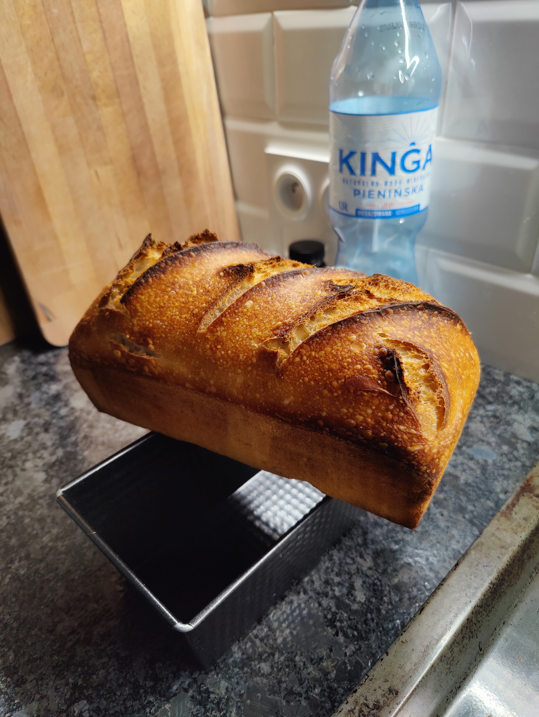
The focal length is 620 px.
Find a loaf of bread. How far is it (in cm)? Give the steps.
Pixel: (284, 368)
Opposite edges: (90, 311), (462, 420)
Size in the image = sqrt((462 - 90)^2 + (420 - 311)^2) = 388 px
Real size: about 21.3 cm
Distance = focal length * real size / size in the image = 620 * 21.3 / 388 = 34.0 cm
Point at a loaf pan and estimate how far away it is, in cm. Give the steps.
Pixel: (203, 534)
Opposite edges: (59, 491), (312, 566)
Size in the image = sqrt((312 - 59)^2 + (566 - 491)^2) = 264 px
Real size: about 15.8 cm
Distance = focal length * real size / size in the image = 620 * 15.8 / 264 = 37.1 cm
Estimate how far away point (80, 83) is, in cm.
49.9
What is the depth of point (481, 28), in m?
0.404
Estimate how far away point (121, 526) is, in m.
0.377
